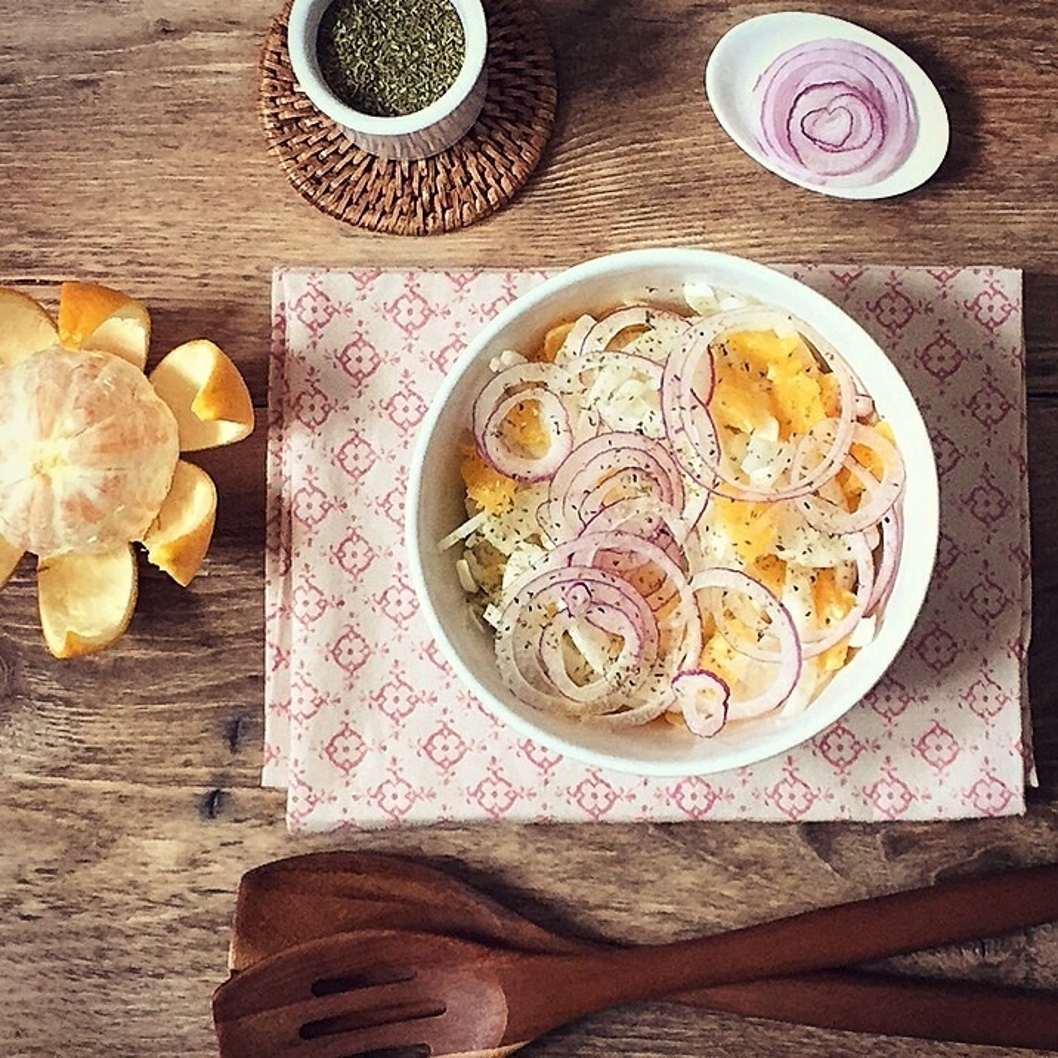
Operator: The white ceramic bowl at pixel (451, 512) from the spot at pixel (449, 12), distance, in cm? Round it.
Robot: 20
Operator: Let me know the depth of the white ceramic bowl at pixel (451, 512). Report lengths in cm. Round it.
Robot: 78
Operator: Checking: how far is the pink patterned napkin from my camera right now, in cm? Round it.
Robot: 81
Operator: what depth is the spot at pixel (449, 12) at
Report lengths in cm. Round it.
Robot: 82
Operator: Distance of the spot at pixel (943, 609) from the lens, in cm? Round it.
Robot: 82
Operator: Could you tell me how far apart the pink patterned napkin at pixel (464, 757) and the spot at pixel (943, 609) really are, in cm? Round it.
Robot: 20
